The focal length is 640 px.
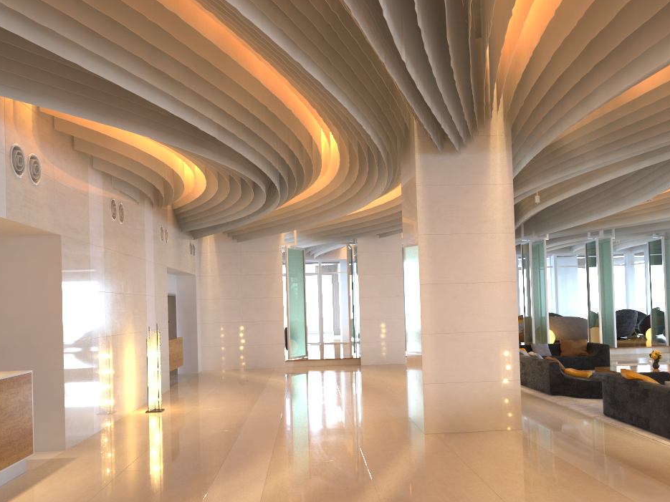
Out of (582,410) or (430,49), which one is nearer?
(430,49)

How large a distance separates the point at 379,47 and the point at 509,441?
4693 mm

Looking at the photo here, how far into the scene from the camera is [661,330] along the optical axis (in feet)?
60.3

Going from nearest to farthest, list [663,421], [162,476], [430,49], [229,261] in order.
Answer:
[430,49] → [162,476] → [663,421] → [229,261]

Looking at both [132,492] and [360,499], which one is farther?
[132,492]

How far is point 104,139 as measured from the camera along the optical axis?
28.3 ft

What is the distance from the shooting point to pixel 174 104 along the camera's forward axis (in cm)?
621

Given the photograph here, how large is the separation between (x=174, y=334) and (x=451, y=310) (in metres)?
10.5

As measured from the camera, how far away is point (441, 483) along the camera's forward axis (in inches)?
220

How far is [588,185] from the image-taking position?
35.2 feet

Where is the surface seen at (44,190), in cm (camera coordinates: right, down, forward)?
(-331, -68, 741)

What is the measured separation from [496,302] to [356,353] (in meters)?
11.6

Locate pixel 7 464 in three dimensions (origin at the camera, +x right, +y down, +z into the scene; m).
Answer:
(-3.18, 2.07, 6.16)

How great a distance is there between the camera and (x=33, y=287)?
7768 millimetres

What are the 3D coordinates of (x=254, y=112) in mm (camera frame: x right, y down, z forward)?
(-879, -1508, 7077)

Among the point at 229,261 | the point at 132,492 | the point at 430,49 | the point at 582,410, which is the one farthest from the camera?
the point at 229,261

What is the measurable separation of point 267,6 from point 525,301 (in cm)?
1592

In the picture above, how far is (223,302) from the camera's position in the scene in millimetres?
17600

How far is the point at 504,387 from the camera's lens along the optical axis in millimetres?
7870

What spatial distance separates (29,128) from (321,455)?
4.77m

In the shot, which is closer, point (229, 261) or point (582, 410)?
point (582, 410)

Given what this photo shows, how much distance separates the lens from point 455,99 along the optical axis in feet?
23.3

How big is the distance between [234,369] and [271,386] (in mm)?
4289
